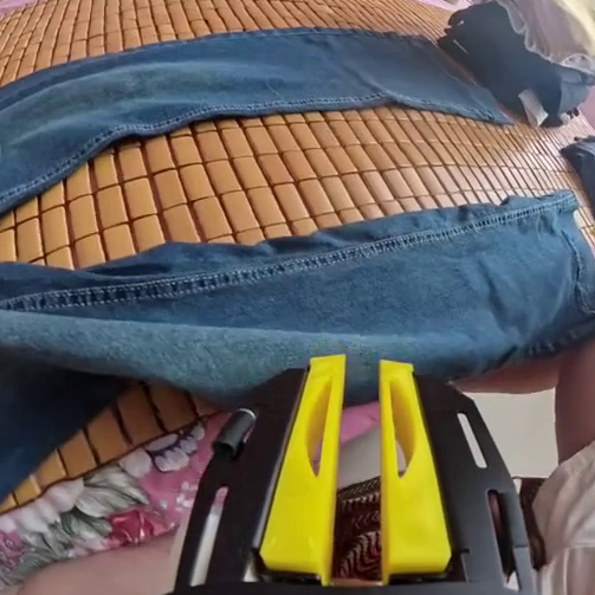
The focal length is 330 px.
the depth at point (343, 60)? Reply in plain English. The range from the camera to point (343, 60) is 0.422 m.
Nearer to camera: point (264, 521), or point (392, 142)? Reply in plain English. Between point (264, 521) and point (392, 142), the one more in the foreground is point (264, 521).
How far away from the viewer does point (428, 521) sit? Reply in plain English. From where the picture was taken, point (428, 521) is about 0.056 m away.
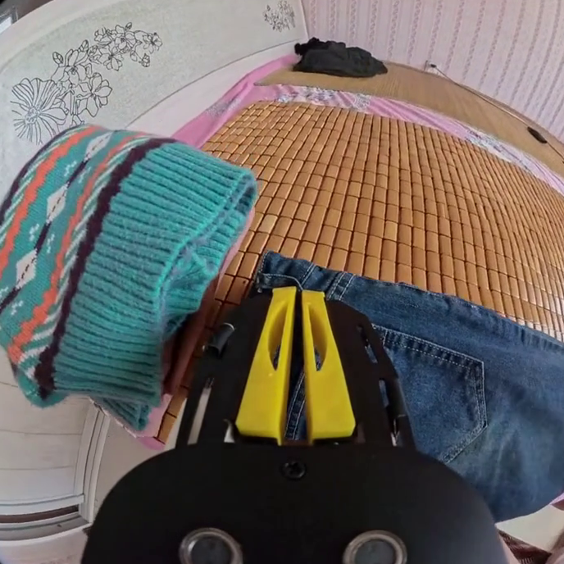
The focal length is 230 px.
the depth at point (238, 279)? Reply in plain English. The range from the camera to point (238, 279) is 0.327 m.
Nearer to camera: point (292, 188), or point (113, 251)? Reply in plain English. Between point (292, 188) and point (113, 251), the one more in the foreground is point (113, 251).
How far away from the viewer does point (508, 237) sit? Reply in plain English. From where the picture was taken, point (508, 237) is about 0.321 m away.
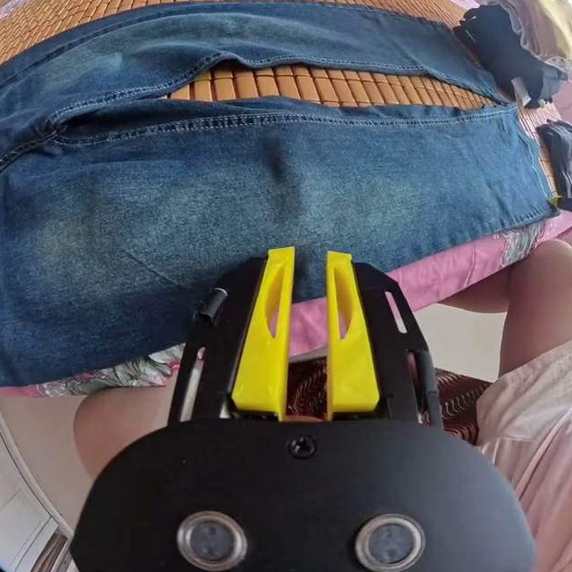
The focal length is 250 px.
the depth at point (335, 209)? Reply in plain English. The range from the camera to point (335, 209) is 0.219 m.
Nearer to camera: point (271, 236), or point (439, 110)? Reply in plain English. Between point (271, 236) and point (439, 110), the one more in the foreground is point (271, 236).
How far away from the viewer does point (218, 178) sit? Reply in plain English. From where the picture was taken, point (218, 178) is about 0.195 m away.
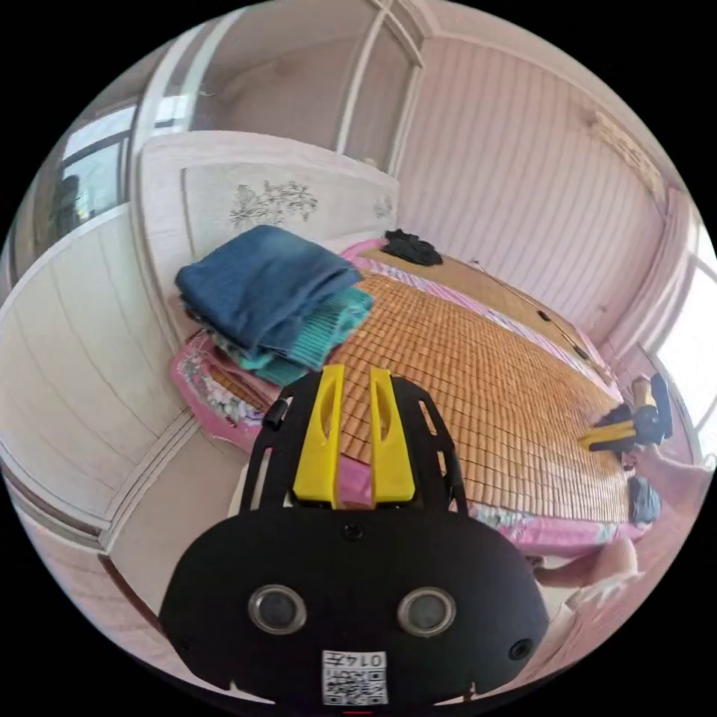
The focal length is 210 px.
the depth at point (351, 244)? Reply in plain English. The range from the camera to point (351, 244) is 1.186 m.
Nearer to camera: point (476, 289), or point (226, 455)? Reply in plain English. Between point (476, 289) and point (226, 455), the one more in the foreground is point (226, 455).
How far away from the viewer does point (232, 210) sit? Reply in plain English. From where the picture was taken, point (232, 210) is about 0.443 m away.
